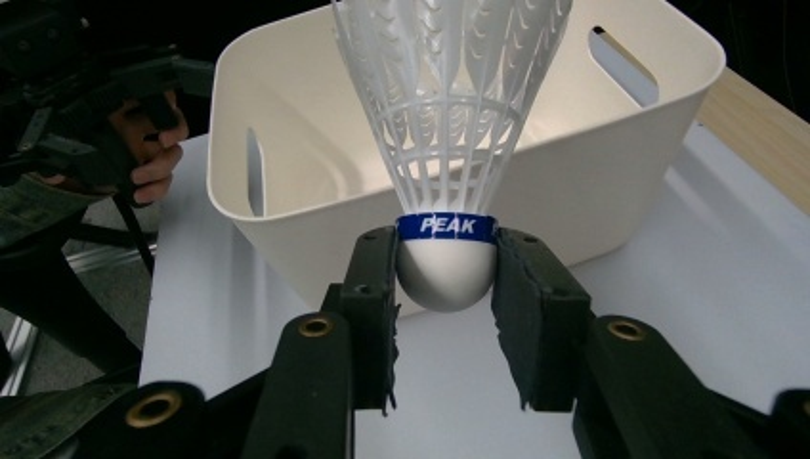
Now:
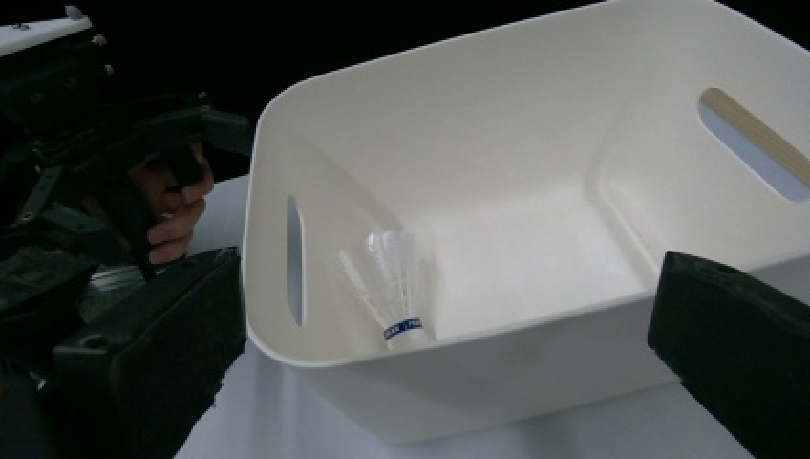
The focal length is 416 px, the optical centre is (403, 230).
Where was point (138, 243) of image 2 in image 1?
[124, 179]
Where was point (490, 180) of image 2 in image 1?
hidden
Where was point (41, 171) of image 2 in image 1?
[32, 112]
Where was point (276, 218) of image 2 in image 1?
[236, 140]
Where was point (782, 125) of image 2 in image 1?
[636, 49]
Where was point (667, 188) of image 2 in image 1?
[573, 116]
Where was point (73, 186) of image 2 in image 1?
[59, 124]
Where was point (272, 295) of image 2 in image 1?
[234, 191]
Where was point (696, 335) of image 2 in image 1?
on the gripper
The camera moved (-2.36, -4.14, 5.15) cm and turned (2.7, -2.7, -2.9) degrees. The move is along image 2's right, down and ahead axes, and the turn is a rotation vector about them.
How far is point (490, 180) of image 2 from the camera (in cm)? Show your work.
Same point in image 1: hidden, so can't triangulate
Estimated depth ≈ 32.5 cm
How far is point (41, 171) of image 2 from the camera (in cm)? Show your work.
Same point in image 1: (32, 112)
Lens distortion: small
With the camera's turn undone = (32, 112) rotated by (-2.7, 2.7, 2.9) degrees = (76, 120)
Disparity in y = 120 - 171 = -51 px
Pixels from centre = 120 - 230 = -110 px
Depth = (focal length × move down - pixels from centre × move ahead) / disparity = (416 × (-4.14) - (-110) × 5.15) / (-51) = (-1722.24 - (-566.5)) / (-51) = -1155.74 / (-51) = 22.7 cm
